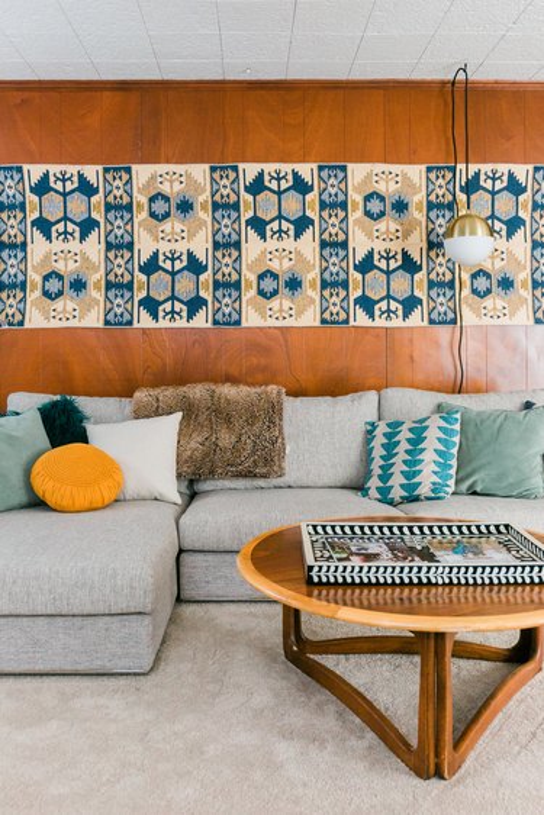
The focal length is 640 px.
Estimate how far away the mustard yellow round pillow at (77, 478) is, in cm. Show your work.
Edge pixels: (30, 478), (123, 478)
Actual size: about 36.1 cm
Size in the image = 123 - 30 = 93 px
Distance = focal length * actual size / size in the image = 640 * 36.1 / 93 = 248.4 cm
